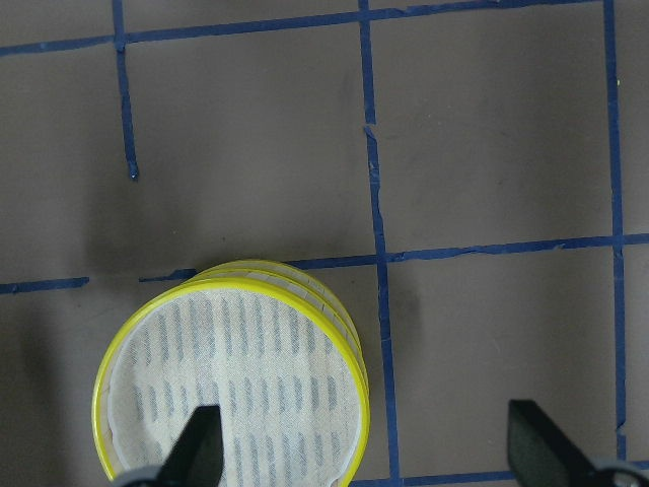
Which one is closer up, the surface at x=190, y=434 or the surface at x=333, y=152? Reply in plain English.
When the surface at x=190, y=434 and the surface at x=333, y=152 are compared by distance to the camera, the closer is the surface at x=190, y=434.
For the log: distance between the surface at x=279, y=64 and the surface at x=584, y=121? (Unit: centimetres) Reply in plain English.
The direct distance between the surface at x=279, y=64 and the surface at x=584, y=121 works out to 30.4 centimeters.
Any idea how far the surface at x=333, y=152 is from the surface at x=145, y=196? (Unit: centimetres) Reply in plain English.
The distance from the surface at x=333, y=152 to the surface at x=145, y=196 is 19.4 centimeters.
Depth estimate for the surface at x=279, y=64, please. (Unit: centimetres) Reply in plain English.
The camera sees the surface at x=279, y=64 at a depth of 46.3 centimeters.
